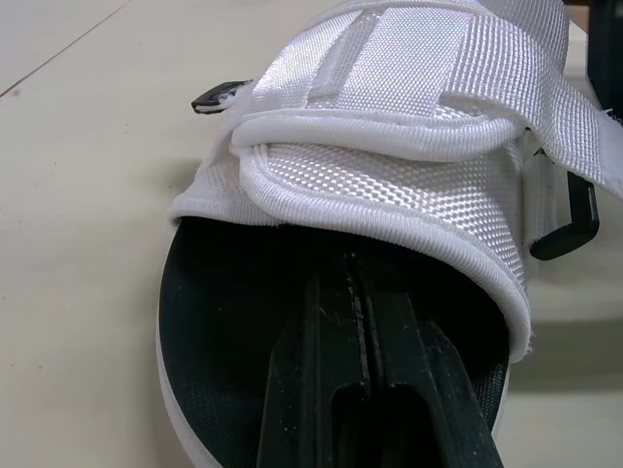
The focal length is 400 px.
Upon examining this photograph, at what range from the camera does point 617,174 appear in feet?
0.298

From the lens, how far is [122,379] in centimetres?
10.3

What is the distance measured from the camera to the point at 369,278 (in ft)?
0.244

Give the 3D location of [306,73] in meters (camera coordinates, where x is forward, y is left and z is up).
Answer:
(0.096, 0.001, 0.039)

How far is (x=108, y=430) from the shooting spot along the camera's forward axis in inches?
3.73

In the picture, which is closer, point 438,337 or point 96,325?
point 438,337

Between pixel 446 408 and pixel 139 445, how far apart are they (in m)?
0.075

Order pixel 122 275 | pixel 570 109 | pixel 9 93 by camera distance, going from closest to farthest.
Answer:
pixel 570 109 → pixel 122 275 → pixel 9 93

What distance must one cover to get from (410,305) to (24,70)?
0.856 feet

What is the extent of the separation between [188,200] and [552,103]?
0.301 feet

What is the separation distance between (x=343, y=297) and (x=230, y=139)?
0.050m

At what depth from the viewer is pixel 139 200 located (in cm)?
15.0

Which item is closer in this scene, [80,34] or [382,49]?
[382,49]

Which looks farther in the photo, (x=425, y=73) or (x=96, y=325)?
(x=96, y=325)

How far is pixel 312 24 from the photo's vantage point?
0.370ft

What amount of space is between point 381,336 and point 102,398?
0.259ft

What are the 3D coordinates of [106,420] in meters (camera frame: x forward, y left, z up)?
(0.096, 0.050, -0.046)

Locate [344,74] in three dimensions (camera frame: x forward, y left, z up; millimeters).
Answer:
(91, -8, 37)

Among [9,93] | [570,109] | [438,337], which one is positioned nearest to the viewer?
[438,337]

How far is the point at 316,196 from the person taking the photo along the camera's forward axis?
77mm

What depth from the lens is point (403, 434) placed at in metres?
0.057

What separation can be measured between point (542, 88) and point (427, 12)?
0.106ft

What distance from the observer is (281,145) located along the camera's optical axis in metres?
0.090
